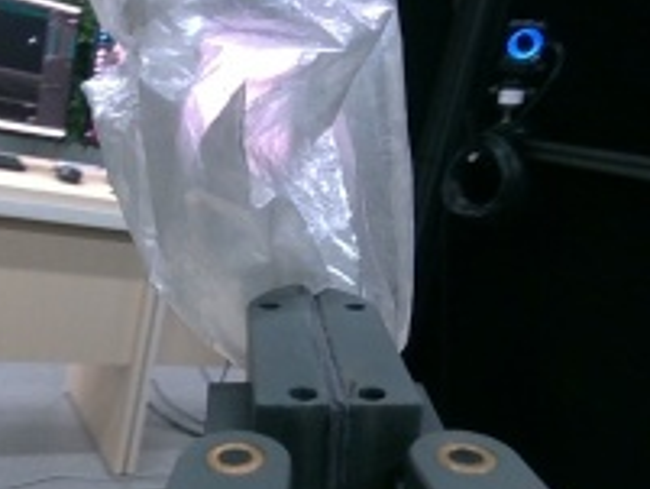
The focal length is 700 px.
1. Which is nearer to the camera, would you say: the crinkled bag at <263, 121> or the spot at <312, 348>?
spot at <312, 348>
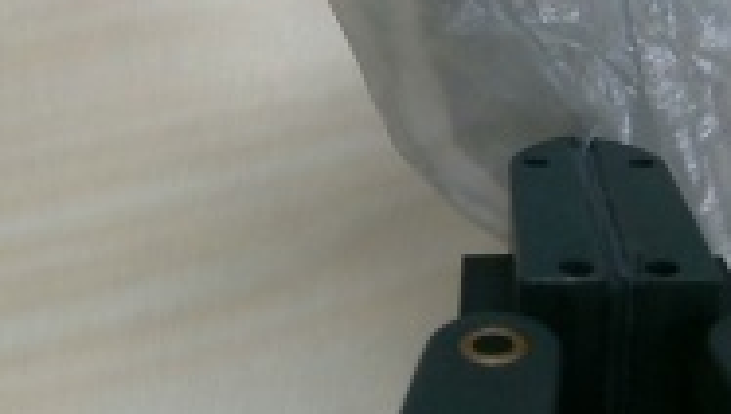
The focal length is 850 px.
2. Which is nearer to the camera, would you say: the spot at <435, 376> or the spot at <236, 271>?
spot at <435, 376>
